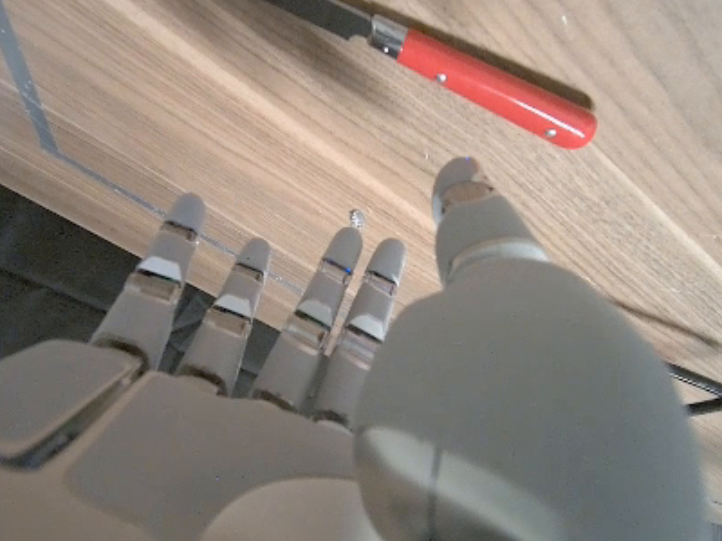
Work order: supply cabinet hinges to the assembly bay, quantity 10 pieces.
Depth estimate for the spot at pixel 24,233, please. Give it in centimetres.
57.6 cm
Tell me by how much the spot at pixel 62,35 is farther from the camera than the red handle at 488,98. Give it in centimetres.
6.2 cm
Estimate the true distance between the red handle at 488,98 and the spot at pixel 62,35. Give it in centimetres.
25.4 cm
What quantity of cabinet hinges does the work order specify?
10 pieces
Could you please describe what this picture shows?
The picture shows a grey robotic hand with its fingers extended over a wood-grain surface, on which a knife with a red handle lies.
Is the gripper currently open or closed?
It is open.
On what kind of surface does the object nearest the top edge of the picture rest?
It rests on a wood-grain surface.
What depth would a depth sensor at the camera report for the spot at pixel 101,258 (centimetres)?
62.0 cm
